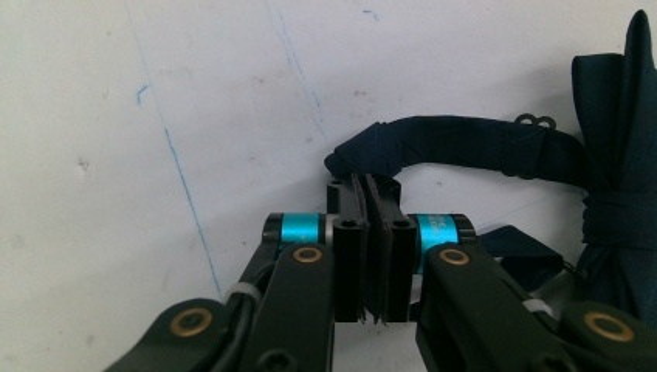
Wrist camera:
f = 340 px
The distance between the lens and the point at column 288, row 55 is 12.8 cm.
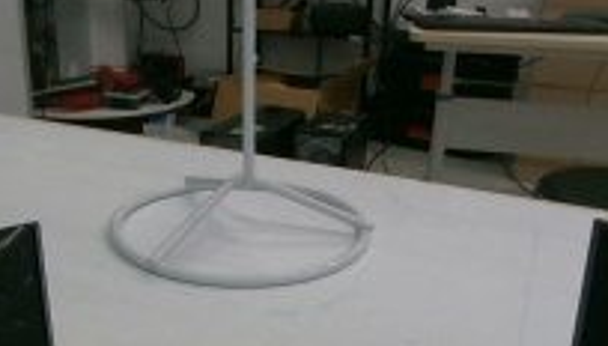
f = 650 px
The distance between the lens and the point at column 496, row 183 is 269.7 cm.
